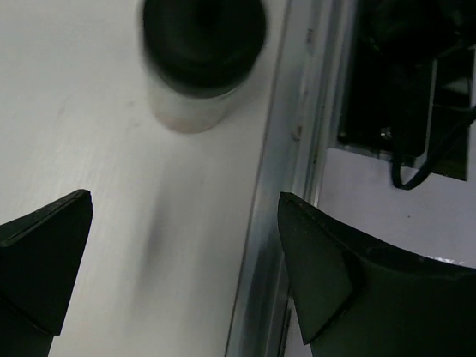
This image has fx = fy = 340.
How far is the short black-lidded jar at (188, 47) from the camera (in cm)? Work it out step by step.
Real span: about 5.7 cm
Endpoints: (144, 52), (264, 40)
Span in the image = sqrt((264 - 144)^2 + (52 - 40)^2) = 121 px
Depth = focal length * real span / span in the image = 340 * 5.7 / 121 = 16.0 cm
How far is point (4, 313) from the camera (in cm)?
8.4
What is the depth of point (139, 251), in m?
0.24
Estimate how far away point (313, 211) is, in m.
0.12
